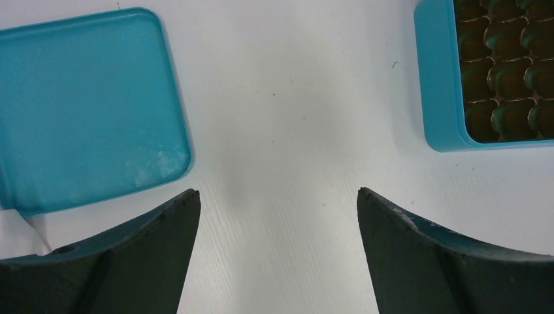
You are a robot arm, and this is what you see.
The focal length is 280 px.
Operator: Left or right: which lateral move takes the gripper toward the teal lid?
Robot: left
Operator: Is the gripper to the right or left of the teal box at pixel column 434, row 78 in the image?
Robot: left
